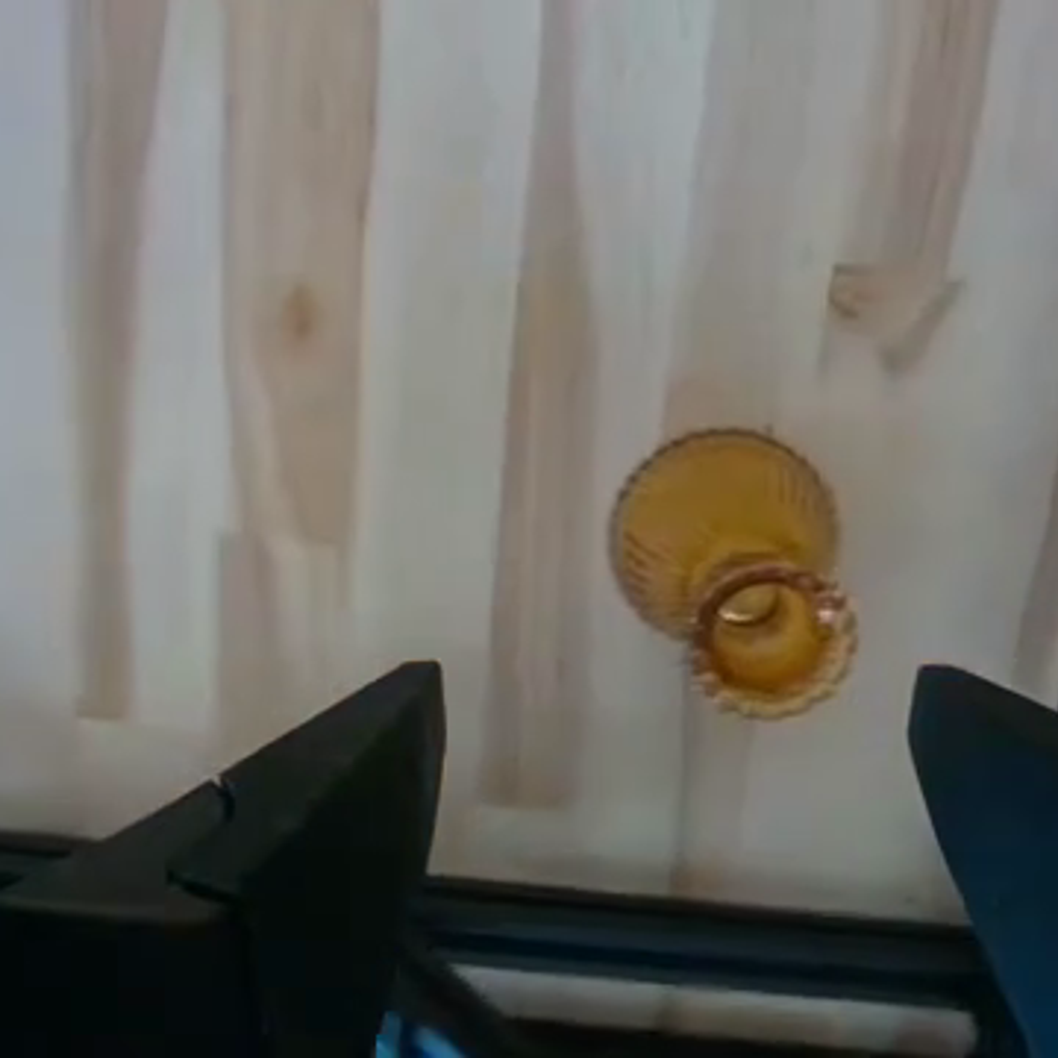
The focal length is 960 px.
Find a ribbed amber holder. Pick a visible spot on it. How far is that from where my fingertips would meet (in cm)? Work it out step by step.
Where the fingertips would meet: at (684, 704), depth ≈ 11.0 cm
Ribbed amber holder: at (721, 533), depth ≈ 26.2 cm
Ahead = object depth − fingertip depth = 26.2 − 11.0 = 15.2 cm
Right of the fingertips ≈ 2.4 cm
Down from the fingertips ≈ -2.0 cm
Total distance = √(ahead² + right² + down²) = √(15.2² + 2.4² + (-2.0)²) = 15.5 cm
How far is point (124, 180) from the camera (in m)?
0.260
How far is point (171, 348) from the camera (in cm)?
27.1
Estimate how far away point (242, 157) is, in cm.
25.8
